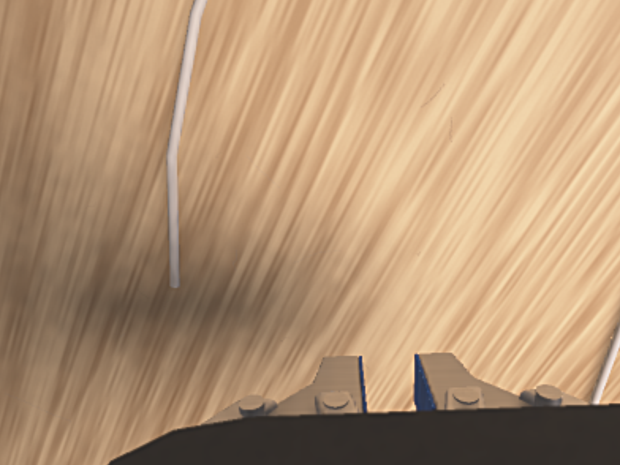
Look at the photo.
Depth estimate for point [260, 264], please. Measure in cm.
16.2

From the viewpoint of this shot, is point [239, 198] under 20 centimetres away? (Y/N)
Y

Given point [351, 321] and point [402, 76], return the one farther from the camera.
point [351, 321]

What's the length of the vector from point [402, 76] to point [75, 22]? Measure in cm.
10.0

